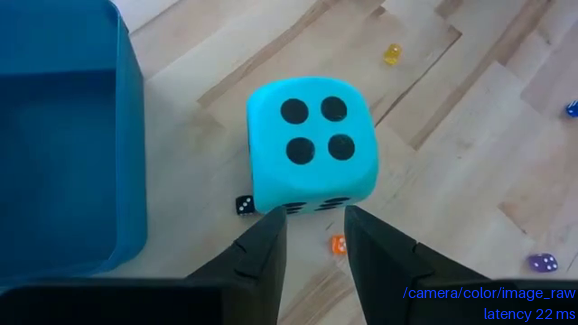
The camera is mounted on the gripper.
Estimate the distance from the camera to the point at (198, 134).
25 cm
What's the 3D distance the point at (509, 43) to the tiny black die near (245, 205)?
34 cm
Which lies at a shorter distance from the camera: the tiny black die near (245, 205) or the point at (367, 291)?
The point at (367, 291)
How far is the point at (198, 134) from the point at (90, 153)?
9 cm
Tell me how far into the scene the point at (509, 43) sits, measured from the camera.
33 cm
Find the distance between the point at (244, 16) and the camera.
29 cm
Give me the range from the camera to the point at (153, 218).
23 cm
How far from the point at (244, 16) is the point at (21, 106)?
21 cm
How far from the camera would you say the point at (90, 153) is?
23 cm
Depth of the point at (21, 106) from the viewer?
24 cm
